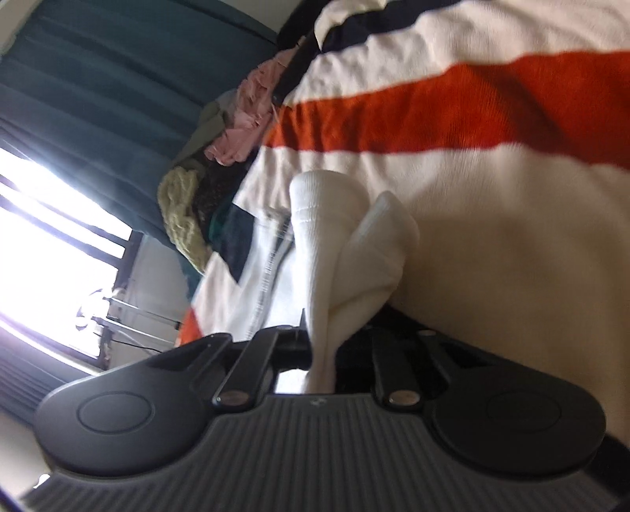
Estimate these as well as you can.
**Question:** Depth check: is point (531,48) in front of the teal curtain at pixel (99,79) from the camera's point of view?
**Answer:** Yes.

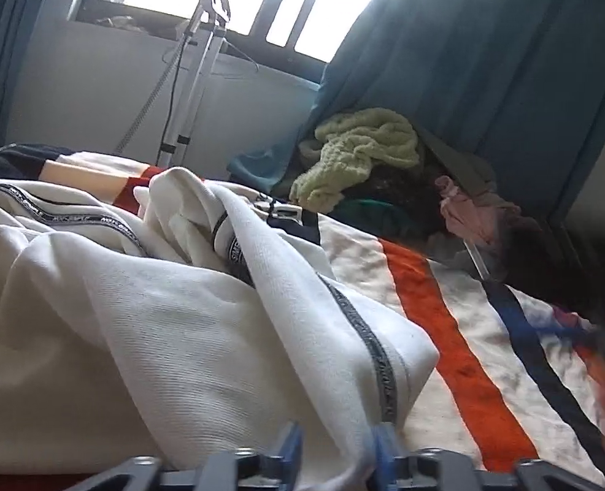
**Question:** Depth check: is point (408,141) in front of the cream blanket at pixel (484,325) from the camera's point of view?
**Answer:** No.

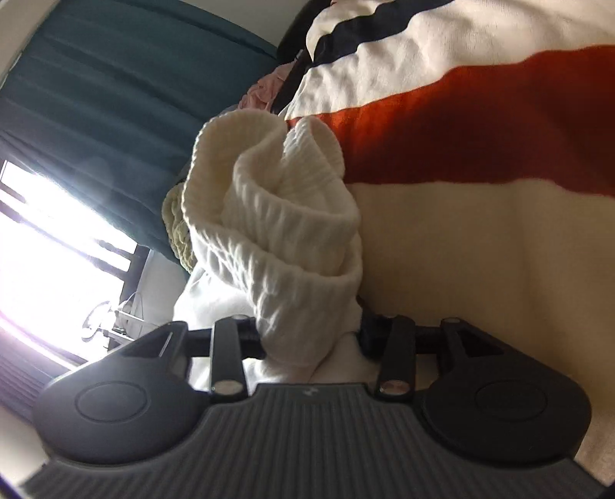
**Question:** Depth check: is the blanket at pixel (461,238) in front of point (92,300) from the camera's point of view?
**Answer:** Yes.

